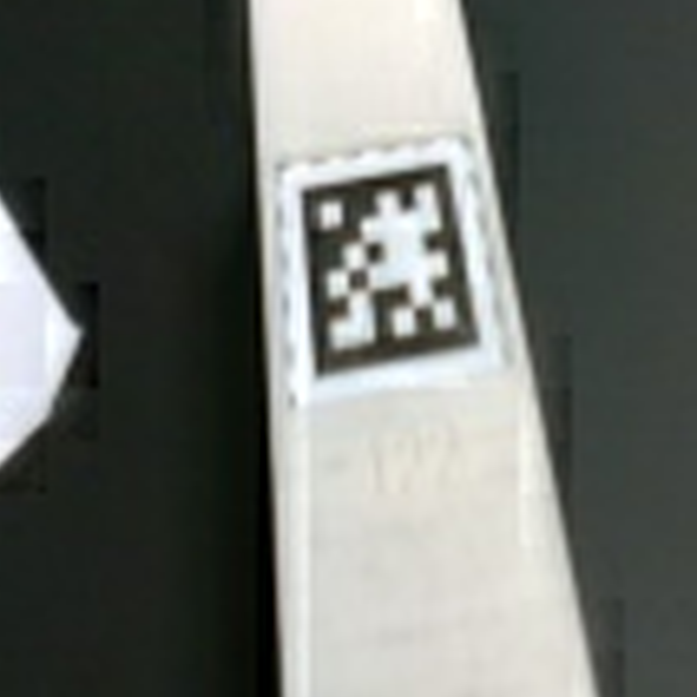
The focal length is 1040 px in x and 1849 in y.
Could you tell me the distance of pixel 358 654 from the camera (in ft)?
0.34

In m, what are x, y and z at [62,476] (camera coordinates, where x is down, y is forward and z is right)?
(0.011, 0.156, -0.042)

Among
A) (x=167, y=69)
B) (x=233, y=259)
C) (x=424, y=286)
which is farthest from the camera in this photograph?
(x=167, y=69)

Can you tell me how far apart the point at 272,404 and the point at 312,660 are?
21 mm

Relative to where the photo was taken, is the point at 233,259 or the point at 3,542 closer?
the point at 3,542

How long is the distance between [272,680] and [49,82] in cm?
9.0

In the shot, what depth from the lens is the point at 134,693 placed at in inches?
5.51

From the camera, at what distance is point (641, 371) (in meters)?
0.16

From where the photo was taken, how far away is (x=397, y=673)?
102mm

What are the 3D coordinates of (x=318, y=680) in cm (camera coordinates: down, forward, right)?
(1.8, 10.3, -0.3)

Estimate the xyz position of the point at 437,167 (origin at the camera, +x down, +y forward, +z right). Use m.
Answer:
(-0.013, 0.136, 0.012)

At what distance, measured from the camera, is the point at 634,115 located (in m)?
0.19

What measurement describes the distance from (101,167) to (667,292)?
3.87 inches

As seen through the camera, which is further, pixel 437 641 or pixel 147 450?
pixel 147 450

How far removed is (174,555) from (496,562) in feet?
0.19

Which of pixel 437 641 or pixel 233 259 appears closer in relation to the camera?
pixel 437 641

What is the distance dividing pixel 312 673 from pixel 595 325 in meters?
0.08

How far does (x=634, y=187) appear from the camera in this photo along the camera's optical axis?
0.18 meters

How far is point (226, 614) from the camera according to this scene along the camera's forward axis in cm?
14.5

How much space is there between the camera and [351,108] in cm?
14.1

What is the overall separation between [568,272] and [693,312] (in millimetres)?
21

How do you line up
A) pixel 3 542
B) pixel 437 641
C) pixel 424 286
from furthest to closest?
pixel 3 542 > pixel 424 286 > pixel 437 641

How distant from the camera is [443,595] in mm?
106
